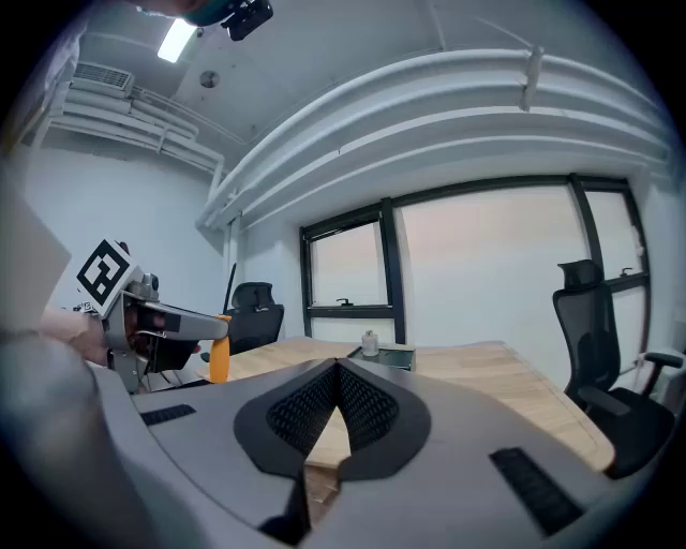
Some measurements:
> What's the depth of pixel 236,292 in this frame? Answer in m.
~0.93 m
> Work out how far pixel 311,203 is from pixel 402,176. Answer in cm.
~74 cm
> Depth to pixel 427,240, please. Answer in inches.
~44 in
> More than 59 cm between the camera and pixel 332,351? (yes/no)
yes
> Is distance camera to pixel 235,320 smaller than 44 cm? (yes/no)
no
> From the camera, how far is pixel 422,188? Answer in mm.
~1053 mm
